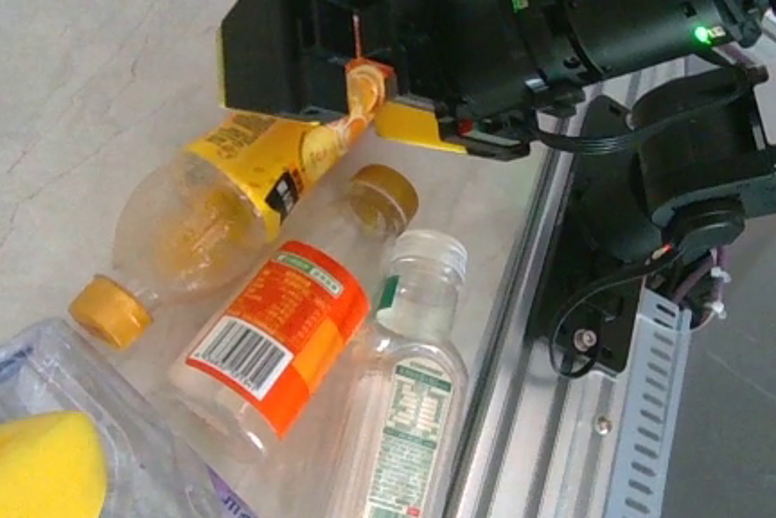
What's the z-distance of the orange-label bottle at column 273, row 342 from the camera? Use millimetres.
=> Estimated at 300 mm.
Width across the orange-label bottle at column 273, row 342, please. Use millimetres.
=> roughly 50 mm
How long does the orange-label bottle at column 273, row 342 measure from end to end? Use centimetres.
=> I'd say 7.2 cm.
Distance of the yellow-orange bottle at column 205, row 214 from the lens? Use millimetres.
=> Around 327 mm.
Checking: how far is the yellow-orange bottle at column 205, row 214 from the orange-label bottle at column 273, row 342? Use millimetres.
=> About 71 mm apart.
